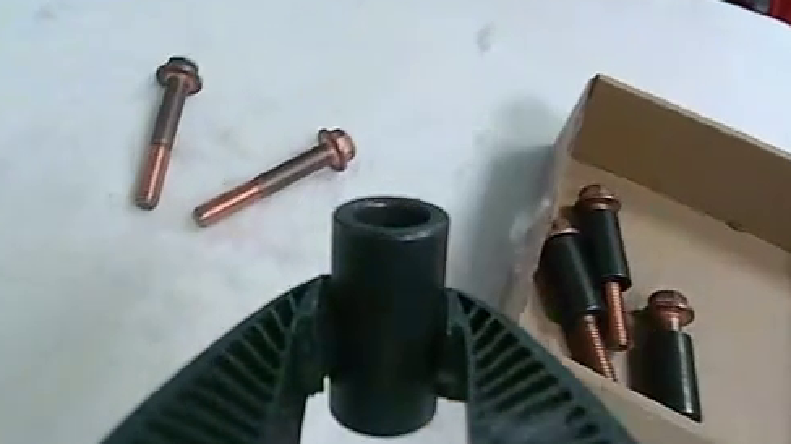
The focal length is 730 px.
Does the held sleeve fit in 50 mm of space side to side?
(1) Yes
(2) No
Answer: (1) Yes
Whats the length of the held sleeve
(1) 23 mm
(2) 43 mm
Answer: (2) 43 mm
